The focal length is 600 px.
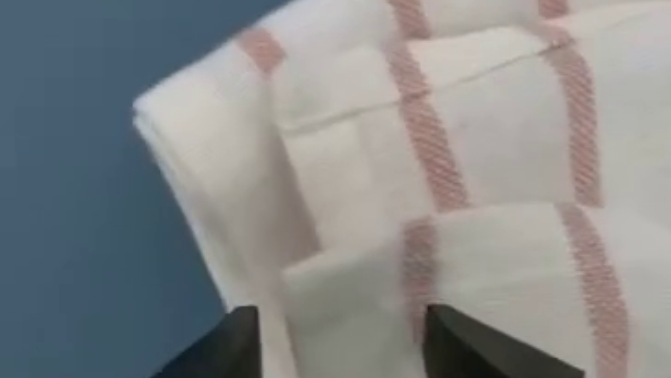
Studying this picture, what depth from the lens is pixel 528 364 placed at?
0.079 meters

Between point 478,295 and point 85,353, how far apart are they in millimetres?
93

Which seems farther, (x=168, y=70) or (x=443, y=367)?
(x=168, y=70)

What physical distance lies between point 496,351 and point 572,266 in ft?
0.173

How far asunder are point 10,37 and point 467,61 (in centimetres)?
9.9

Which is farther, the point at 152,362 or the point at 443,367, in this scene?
the point at 152,362

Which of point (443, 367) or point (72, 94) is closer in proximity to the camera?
point (443, 367)

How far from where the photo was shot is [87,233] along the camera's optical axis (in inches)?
5.37

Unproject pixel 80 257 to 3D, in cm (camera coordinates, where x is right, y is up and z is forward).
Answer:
(-6.1, -1.6, 13.7)

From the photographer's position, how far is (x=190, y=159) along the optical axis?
119mm

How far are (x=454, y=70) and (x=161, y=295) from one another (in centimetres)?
8.4

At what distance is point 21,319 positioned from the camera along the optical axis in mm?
136

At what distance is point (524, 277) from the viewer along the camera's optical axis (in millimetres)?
127

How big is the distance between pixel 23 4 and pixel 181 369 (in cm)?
9.8

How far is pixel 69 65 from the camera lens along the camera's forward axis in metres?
0.133

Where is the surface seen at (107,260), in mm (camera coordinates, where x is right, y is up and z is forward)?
(-55, -17, 138)

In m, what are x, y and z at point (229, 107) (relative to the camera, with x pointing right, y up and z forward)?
(-0.022, 0.016, 0.122)

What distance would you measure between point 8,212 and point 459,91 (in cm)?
10.4

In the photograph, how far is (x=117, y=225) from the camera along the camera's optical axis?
13.7 centimetres

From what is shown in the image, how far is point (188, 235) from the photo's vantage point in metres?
0.140

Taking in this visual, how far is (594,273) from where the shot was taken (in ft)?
0.425
